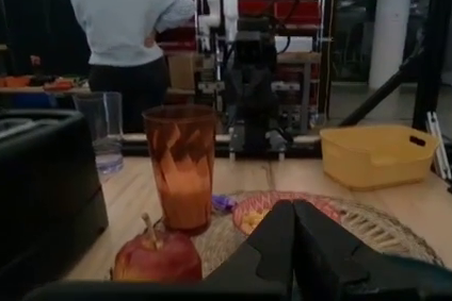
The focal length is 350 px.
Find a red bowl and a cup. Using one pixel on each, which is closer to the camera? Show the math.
Red bowl: pixel (259, 203), depth ≈ 41.8 cm
Cup: pixel (98, 105), depth ≈ 63.6 cm
Compare the depths: 41.8 < 63.6
Closer: red bowl
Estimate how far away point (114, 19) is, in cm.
192.8
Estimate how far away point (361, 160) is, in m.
0.575
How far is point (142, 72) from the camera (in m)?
2.103
